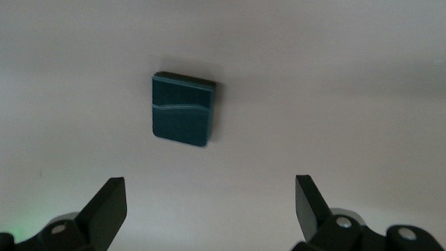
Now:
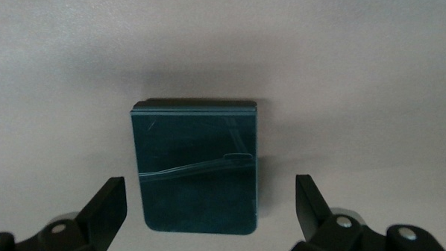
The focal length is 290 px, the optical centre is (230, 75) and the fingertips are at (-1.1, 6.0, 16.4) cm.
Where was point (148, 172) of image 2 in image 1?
[157, 107]
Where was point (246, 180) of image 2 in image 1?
[203, 119]
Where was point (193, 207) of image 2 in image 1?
[177, 128]
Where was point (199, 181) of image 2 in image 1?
[181, 116]
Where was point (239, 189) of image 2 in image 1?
[199, 123]
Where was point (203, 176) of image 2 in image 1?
[183, 114]
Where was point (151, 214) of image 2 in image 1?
[155, 128]
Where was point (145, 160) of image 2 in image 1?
[156, 100]
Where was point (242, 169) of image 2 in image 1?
[202, 115]
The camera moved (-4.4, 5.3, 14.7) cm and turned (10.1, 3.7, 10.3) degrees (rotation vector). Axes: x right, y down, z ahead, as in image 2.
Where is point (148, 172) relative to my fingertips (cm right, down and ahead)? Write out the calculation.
Match in image 1: (157, 107)
Lens distortion: small
With the camera's turn undone = (157, 107) rotated by (-10.1, -3.7, -10.3) degrees = (145, 176)
Shift in y = 176 − 172 = 4 px, too small to triangulate
Depth by eye ≈ 15.9 cm
Right of the camera = (x − centre x) × depth ÷ focal length = (148 − 230) × 15.9 ÷ 290 = -4.5 cm
Down from the camera = (y − centre y) × depth ÷ focal length = (172 − 75) × 15.9 ÷ 290 = 5.3 cm
From the fingertips = (right, down, depth) − fingertips = (-4.5, 5.3, 15.9) − (-1.1, 6.0, 16.4) = (-3.4, -0.7, -0.5) cm
Would the fingertips close on that exact spot? maybe
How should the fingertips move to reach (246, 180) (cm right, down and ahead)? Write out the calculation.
Match in image 1: (203, 119)
Lens distortion: small
With the camera's turn undone = (203, 119) rotated by (-10.1, -3.7, -10.3) degrees = (196, 180)
Shift in x = 196 − 246 = -50 px
Pixels from centre = 196 − 230 = -34 px
Depth = (focal length × move right − pixels from centre × move ahead) ÷ shift = (290 × (-4.4) − (-34) × 14.7) ÷ (-50) = (-1276 − (-499.8)) ÷ (-50) = -776.2 ÷ (-50) = 15.5 cm
Right of the camera = (x − centre x) × depth ÷ focal length = (246 − 230) × 15.5 ÷ 290 = 0.9 cm
Down from the camera = (y − centre y) × depth ÷ focal length = (180 − 75) × 15.5 ÷ 290 = 5.6 cm
From the fingertips = (right, down, depth) − fingertips = (0.9, 5.6, 15.5) − (-1.1, 6.0, 16.4) = (2.0, -0.4, -0.9) cm
Would the fingertips close on that exact spot? yes
